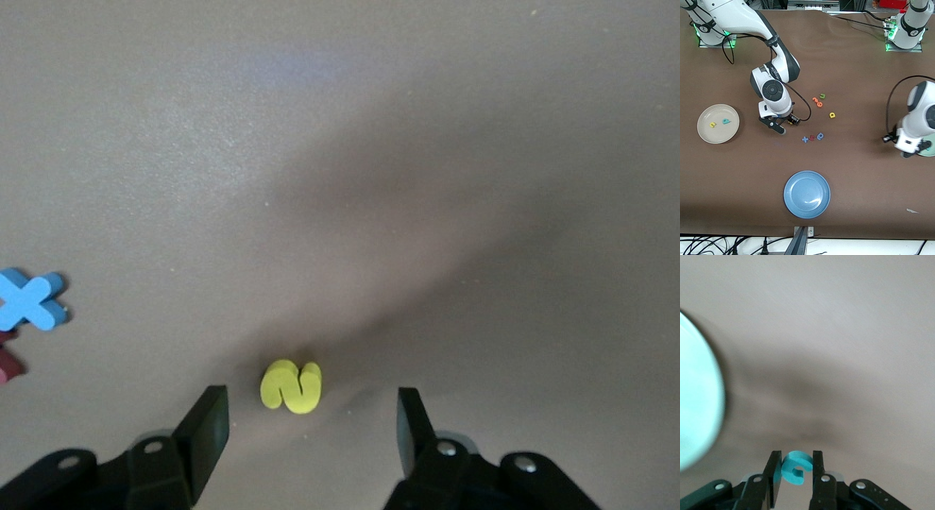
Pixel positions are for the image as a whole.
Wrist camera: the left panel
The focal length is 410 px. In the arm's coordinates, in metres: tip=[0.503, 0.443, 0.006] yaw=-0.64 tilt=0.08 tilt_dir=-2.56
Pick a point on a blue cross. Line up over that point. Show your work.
Blue cross: pixel (31, 301)
Spot straight below the gripper: (316, 403)
Gap right in the image: about -0.112 m
Gap up in the image: about 0.044 m
Image right, in the arm's axes = (cos(yaw), sin(yaw)) = (cos(-0.64), sin(-0.64)) = (0.802, -0.597)
Image up, in the arm's axes = (-sin(yaw), cos(yaw)) = (0.597, 0.802)
Move = gap right * image right + gap up * image up = -0.112 * (0.802, -0.597) + 0.044 * (0.597, 0.802) = (-0.064, 0.102) m
Goal = tip + move = (0.503, 0.443) + (-0.064, 0.102) = (0.439, 0.545) m
Length of the move = sqrt((-0.064)^2 + 0.102^2) = 0.120 m
Lined up before moving (within 0.02 m)? 0.120 >= 0.02, so no
